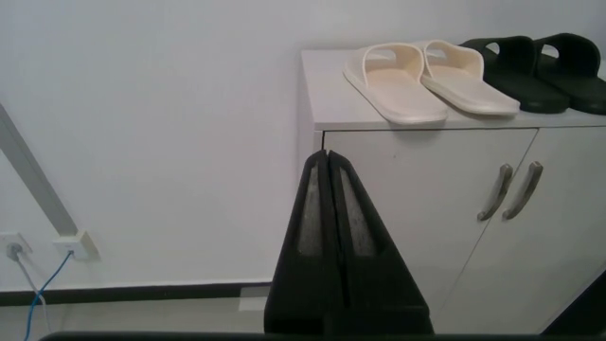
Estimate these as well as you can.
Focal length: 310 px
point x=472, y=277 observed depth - 49.1cm
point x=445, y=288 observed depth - 50.8cm
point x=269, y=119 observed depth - 58.7cm
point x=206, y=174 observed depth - 65.0cm
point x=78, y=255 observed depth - 73.2cm
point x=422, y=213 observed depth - 38.9cm
